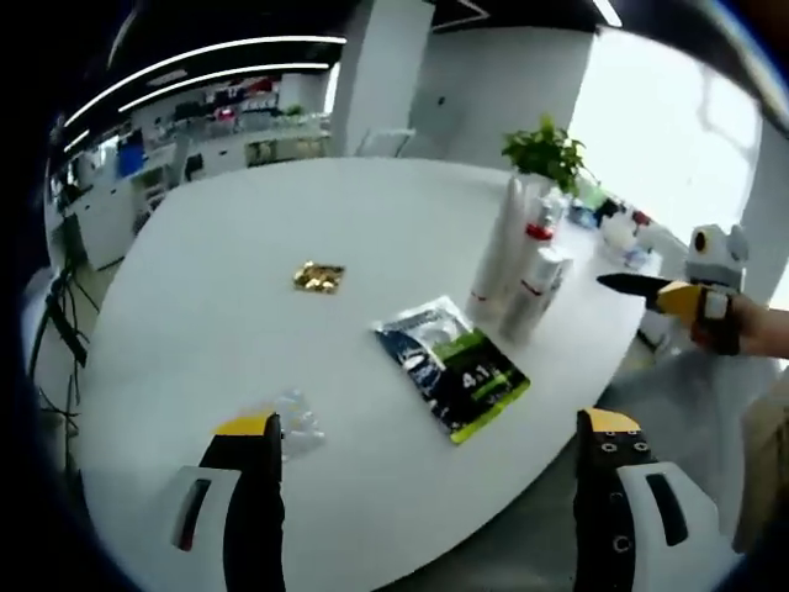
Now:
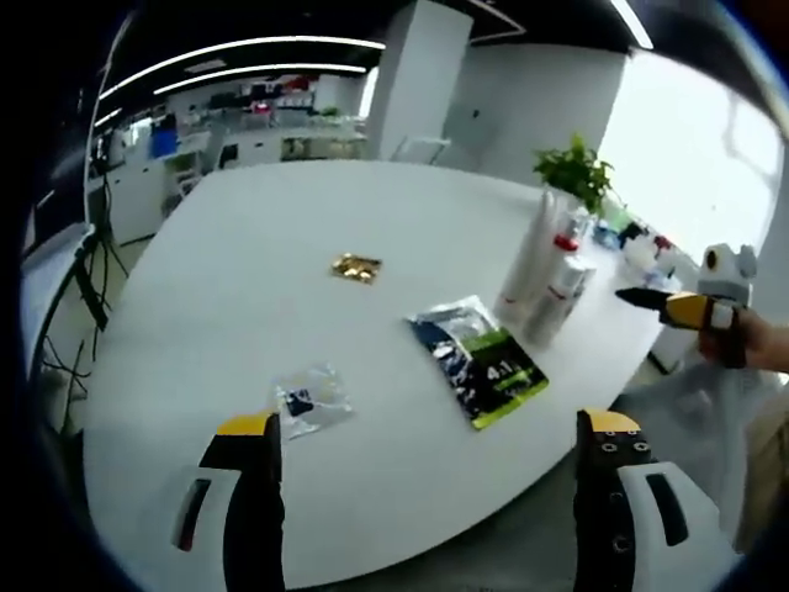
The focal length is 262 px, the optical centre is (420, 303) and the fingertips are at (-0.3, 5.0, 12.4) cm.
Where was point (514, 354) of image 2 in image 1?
[491, 356]
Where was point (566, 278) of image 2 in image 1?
[541, 271]
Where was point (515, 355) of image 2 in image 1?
[493, 358]
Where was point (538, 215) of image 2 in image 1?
[506, 204]
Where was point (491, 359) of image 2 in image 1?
[466, 365]
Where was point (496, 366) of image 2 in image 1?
[472, 373]
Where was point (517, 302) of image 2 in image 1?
[490, 299]
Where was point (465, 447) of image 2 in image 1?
[445, 463]
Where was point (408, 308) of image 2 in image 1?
[374, 317]
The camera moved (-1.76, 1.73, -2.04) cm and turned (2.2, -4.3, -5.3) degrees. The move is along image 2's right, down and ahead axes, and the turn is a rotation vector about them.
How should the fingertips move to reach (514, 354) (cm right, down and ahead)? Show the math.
Same point in image 1: (491, 356)
Lens distortion: small
Corrected for the turn = (491, 356) rotated by (-2.2, 4.3, 5.3) degrees = (507, 375)
Disparity in y = 375 − 354 = 21 px
Pixels from centre = 375 − 303 = 72 px
Depth = (focal length × move down − pixels from centre × move ahead) ÷ disparity = (262 × 1.73 − 72 × (-2.04)) ÷ 21 = (453.26 − (-146.88)) ÷ 21 = 600.14 ÷ 21 = 28.6 cm
Right of the camera ≈ 10.9 cm
Down from the camera ≈ 5.9 cm
From the fingertips = (right, down, depth) − fingertips = (10.9, 5.9, 28.6) − (-0.3, 5.0, 12.4) = (11.2, 0.9, 16.2) cm
Between the fingers? no
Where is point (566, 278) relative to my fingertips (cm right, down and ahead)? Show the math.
Same point in image 1: (541, 271)
Lens distortion: too large to triangulate
Depth ≈ 26.2 cm
Right of the camera ≈ 16.5 cm
Down from the camera ≈ -2.9 cm
From the fingertips = (right, down, depth) − fingertips = (16.5, -2.9, 26.2) − (-0.3, 5.0, 12.4) = (16.8, -7.9, 13.8) cm
Between the fingers? no
